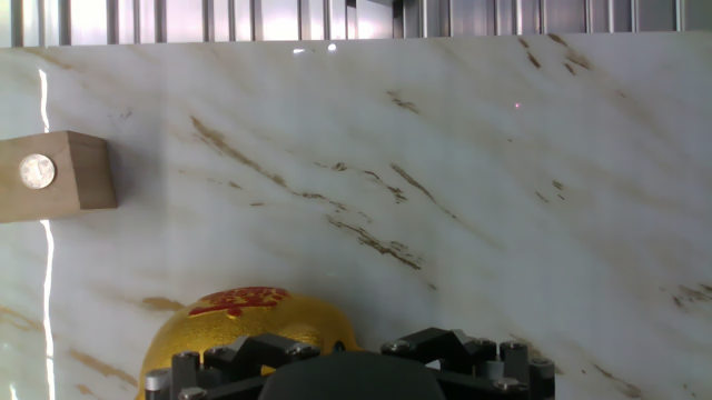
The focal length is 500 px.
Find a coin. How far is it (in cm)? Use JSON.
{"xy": [38, 171], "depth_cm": 36.0}
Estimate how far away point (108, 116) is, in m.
0.422
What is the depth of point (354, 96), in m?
0.426
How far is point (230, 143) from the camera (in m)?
0.424
